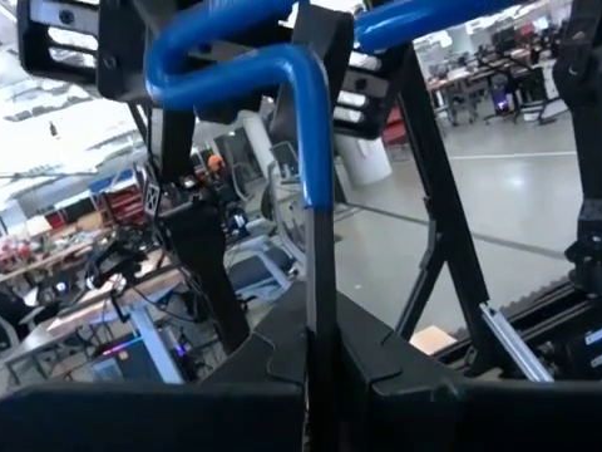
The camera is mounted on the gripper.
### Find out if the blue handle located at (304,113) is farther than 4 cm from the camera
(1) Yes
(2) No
1

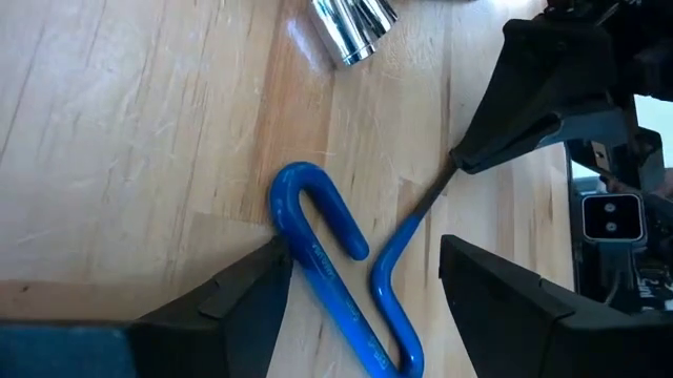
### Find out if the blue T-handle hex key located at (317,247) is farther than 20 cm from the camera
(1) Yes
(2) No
2

